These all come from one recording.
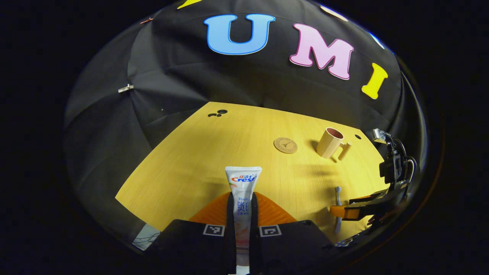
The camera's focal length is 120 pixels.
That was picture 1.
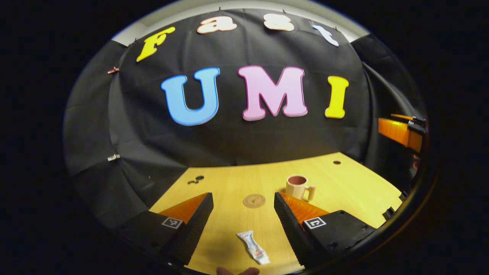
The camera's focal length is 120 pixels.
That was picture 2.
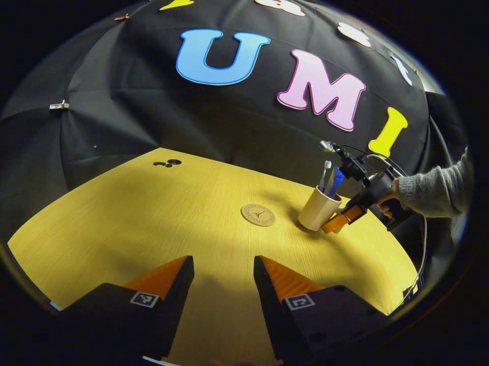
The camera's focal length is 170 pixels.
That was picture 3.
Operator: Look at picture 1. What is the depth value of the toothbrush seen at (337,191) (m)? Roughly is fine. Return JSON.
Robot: {"estimate_m": 0.25}
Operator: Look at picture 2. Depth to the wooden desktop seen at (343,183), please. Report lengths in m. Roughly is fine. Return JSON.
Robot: {"estimate_m": 0.40}
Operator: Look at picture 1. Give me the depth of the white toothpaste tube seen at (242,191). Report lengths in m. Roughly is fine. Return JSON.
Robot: {"estimate_m": 0.13}
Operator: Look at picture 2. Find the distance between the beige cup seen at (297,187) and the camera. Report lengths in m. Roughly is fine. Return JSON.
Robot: {"estimate_m": 0.35}
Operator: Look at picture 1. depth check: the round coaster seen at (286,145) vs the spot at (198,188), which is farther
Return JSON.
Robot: {"estimate": "round coaster seen at (286,145)"}
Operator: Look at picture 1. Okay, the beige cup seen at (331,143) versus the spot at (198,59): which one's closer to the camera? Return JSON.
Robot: {"estimate": "beige cup seen at (331,143)"}
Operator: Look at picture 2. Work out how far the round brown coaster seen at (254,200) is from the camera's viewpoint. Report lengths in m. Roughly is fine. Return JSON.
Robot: {"estimate_m": 0.42}
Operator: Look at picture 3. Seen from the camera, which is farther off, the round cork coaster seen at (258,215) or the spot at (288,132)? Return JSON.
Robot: {"estimate": "spot at (288,132)"}
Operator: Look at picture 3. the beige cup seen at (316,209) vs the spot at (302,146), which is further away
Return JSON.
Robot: {"estimate": "spot at (302,146)"}
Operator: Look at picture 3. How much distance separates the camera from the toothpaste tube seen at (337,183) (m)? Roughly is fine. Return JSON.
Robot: {"estimate_m": 0.36}
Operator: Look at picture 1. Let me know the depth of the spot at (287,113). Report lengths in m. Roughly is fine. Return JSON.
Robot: {"estimate_m": 0.67}
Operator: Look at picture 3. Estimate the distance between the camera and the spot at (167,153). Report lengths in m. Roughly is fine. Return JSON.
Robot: {"estimate_m": 0.62}
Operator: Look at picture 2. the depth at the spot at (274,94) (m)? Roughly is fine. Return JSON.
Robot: {"estimate_m": 0.58}
